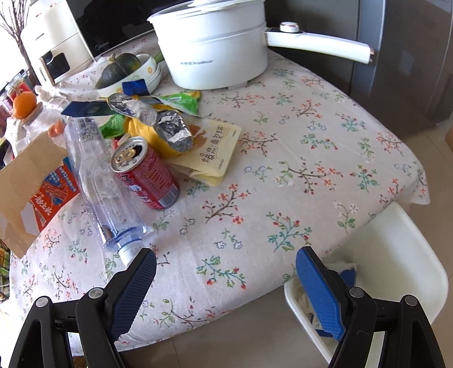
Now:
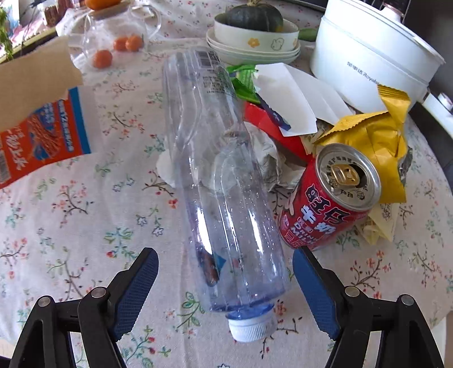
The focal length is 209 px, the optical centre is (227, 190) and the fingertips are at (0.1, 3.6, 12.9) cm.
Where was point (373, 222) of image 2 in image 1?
[192, 169]
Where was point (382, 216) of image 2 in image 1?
[201, 161]
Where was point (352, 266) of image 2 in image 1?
[204, 205]
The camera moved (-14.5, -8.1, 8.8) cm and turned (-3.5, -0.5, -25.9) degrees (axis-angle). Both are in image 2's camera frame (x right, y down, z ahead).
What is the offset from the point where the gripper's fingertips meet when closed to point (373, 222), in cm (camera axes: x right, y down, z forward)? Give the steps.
Same point in image 1: (192, 169)
Lens distortion: too large to triangulate
Estimated depth ~ 15.6 cm
Right of the camera ~ 13.4 cm
Down from the camera ~ 3.0 cm
Offset = (right, down, depth) - fingertips = (13.4, 3.0, 15.6) - (0.1, 3.6, 12.9) = (13.3, -0.6, 2.7) cm
Between the fingers? no
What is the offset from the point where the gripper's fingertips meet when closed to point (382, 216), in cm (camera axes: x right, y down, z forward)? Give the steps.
Same point in image 1: (201, 161)
Lens distortion: too large to triangulate
Estimated depth ~ 15.6 cm
Right of the camera ~ 14.6 cm
Down from the camera ~ 2.5 cm
Offset = (right, down, depth) - fingertips = (14.6, 2.5, 15.6) - (0.1, 3.6, 12.9) = (14.5, -1.1, 2.7) cm
Between the fingers? no
